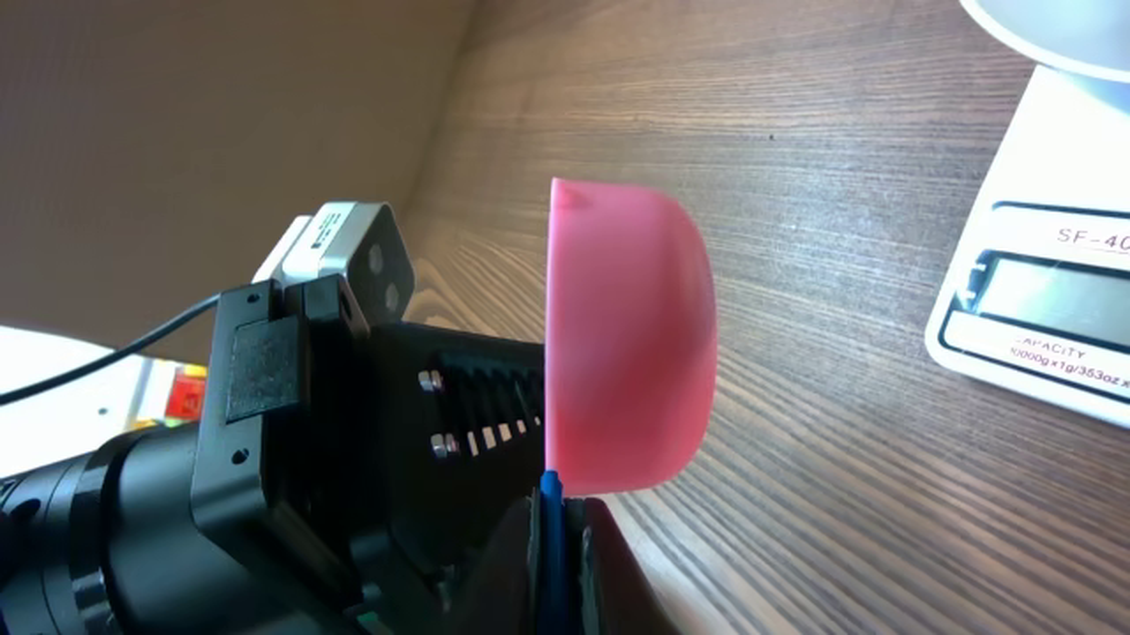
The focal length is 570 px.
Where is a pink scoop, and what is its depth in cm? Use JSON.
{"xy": [629, 298], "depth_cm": 11.2}
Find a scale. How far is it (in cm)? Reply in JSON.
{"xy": [1030, 318], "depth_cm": 19.0}
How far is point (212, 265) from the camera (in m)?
0.708
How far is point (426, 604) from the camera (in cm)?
13.6
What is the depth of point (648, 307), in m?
0.112
